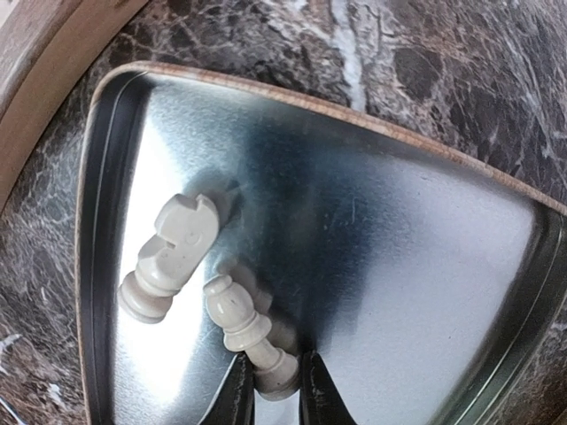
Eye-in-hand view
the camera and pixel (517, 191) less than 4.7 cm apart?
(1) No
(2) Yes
1
